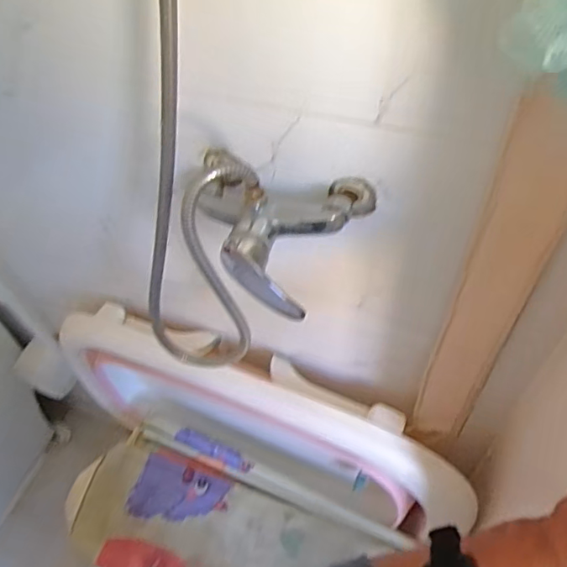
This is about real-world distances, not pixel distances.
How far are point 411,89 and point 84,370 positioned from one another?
2.835 feet

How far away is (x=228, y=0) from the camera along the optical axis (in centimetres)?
43.0

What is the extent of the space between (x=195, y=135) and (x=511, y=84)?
0.322 m

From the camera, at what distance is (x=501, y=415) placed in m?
0.816

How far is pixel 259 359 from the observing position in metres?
0.893

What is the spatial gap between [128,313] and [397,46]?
699mm

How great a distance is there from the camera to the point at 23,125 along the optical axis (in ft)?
3.443

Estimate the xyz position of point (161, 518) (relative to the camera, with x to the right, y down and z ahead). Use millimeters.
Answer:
(-225, 420, 1022)

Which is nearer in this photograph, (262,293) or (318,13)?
(318,13)

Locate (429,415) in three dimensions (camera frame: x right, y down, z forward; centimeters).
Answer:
(21.9, 19.0, 83.0)

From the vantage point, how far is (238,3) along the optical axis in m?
0.430

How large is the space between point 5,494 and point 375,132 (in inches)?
60.29

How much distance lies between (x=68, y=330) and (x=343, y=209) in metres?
0.686

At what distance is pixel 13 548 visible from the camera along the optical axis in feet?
4.718

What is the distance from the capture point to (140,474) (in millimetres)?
1065

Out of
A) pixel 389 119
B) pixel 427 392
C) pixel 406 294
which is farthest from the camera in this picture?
pixel 427 392

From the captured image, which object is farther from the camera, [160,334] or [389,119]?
[160,334]

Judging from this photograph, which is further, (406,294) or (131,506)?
(131,506)

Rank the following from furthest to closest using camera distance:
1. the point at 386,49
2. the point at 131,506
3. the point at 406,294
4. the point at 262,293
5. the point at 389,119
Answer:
the point at 131,506, the point at 406,294, the point at 262,293, the point at 389,119, the point at 386,49

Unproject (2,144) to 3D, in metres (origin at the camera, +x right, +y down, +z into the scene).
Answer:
(-0.577, -0.292, 1.043)

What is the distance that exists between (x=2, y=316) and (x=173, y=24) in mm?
1018

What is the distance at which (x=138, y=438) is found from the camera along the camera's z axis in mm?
1140

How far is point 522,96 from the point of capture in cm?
39.2
